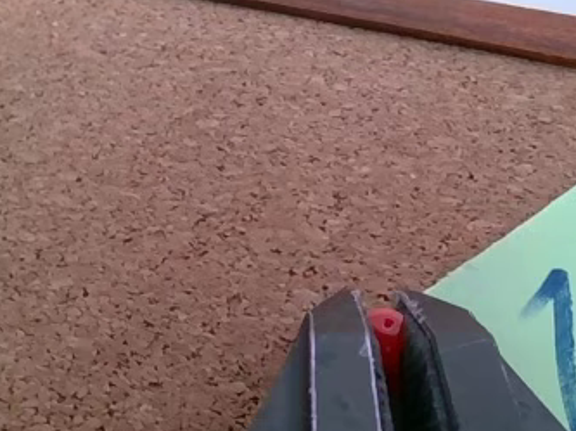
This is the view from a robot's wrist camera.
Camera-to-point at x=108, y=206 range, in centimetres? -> About 13.0 cm.
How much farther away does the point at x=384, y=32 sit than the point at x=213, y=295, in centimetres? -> About 5.7 cm.
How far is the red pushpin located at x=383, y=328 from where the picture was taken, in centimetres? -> About 9.0 cm.
